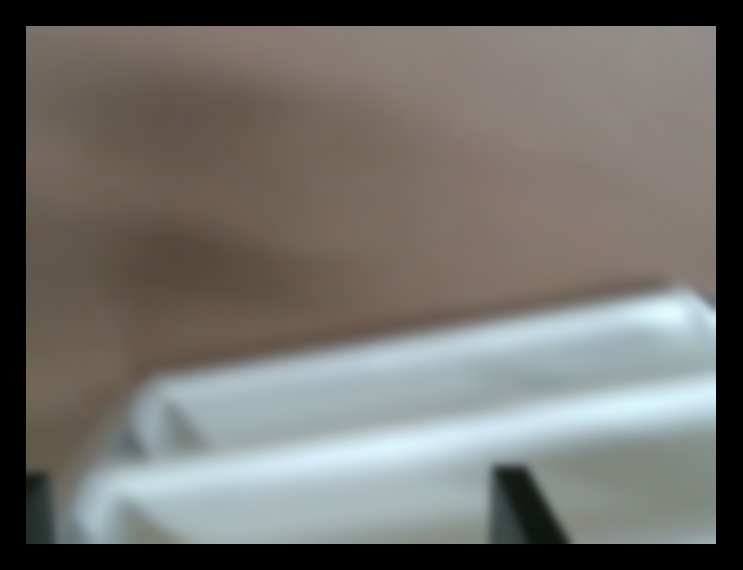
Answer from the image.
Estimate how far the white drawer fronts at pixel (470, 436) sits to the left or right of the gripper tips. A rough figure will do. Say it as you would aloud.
Sixty-three millimetres to the right
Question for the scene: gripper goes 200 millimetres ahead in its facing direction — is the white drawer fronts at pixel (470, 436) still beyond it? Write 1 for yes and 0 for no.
0
